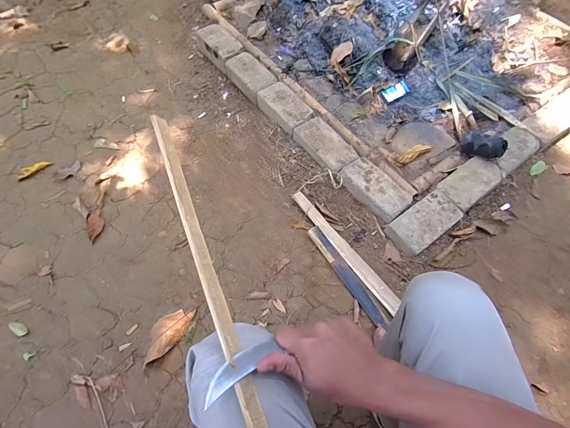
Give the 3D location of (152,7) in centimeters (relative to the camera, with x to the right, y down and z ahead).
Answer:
(-62.1, -96.6, 154.3)

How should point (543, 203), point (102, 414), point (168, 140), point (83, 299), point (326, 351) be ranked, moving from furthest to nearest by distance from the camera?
point (543, 203)
point (83, 299)
point (102, 414)
point (168, 140)
point (326, 351)

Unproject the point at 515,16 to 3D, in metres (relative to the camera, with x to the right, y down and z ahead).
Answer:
(1.022, -0.876, 1.462)

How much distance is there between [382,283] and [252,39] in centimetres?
108.5

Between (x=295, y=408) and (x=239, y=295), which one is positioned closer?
(x=295, y=408)

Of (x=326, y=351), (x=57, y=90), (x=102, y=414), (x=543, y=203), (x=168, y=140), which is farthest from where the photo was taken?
(x=57, y=90)

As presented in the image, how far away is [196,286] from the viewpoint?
0.887 meters

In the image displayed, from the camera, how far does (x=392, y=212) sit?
91.2 centimetres

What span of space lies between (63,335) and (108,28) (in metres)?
1.329

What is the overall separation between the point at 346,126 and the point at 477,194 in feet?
1.488

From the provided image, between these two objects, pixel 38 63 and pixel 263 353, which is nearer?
pixel 263 353

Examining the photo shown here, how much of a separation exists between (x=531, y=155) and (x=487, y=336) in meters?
0.946

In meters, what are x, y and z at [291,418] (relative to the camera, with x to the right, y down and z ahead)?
(0.007, 0.231, 0.374)

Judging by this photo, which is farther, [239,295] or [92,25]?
[92,25]

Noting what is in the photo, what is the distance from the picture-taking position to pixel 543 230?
987 millimetres

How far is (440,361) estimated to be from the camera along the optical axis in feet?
1.293

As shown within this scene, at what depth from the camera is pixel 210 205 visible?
1.011 m

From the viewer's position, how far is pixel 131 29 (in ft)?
4.772

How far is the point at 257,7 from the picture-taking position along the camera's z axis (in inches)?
56.49

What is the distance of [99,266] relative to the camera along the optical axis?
0.923 meters

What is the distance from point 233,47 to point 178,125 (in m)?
0.377

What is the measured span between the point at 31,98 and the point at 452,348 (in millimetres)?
1563

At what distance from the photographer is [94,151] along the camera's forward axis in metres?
1.132
